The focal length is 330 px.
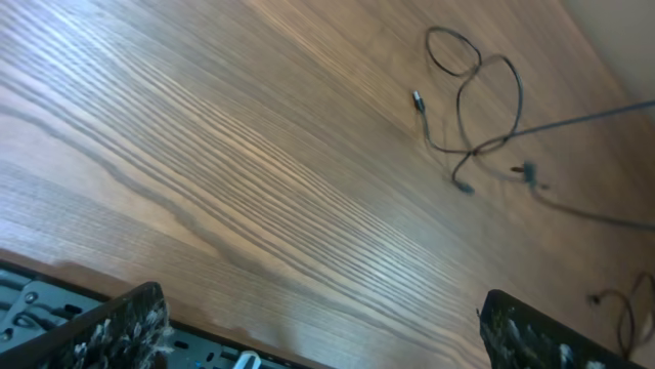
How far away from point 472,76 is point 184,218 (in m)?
0.468

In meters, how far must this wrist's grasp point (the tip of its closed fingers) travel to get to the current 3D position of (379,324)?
0.436

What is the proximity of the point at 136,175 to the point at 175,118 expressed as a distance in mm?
74

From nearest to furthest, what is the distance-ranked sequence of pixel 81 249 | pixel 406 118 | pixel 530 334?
pixel 530 334, pixel 81 249, pixel 406 118

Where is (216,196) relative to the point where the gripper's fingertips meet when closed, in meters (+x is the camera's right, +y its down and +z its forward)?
(-0.128, -0.021, 0.289)

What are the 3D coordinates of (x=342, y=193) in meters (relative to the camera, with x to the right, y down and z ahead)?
(0.019, 0.011, 0.448)

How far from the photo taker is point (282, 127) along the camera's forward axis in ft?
1.340

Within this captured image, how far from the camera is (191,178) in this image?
0.372 meters

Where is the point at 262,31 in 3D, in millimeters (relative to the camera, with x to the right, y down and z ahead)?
(-78, -182, 391)

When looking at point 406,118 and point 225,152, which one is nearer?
point 225,152

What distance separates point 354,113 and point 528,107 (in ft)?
1.138

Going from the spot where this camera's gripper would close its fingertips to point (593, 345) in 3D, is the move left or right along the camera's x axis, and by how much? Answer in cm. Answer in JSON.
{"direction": "right", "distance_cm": 5.2}

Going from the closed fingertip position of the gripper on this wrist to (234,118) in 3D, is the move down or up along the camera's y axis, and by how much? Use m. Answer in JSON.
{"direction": "up", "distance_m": 0.111}

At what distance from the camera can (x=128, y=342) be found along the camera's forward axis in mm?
80

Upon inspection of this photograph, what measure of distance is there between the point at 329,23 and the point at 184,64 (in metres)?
0.185

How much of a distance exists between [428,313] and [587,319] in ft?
1.438

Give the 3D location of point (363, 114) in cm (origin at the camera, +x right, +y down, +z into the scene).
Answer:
(4.8, -9.6, 45.2)

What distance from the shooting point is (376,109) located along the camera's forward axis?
459 millimetres

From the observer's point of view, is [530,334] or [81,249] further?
[81,249]

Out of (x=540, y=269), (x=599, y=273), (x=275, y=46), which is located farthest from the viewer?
(x=599, y=273)

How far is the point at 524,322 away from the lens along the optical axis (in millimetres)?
76

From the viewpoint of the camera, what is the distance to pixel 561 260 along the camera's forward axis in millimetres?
647

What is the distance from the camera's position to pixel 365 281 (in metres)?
0.473

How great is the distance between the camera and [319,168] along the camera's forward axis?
1.417ft

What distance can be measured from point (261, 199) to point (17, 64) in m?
0.263

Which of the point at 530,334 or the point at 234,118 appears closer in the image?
the point at 530,334

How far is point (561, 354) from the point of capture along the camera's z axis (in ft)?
0.213
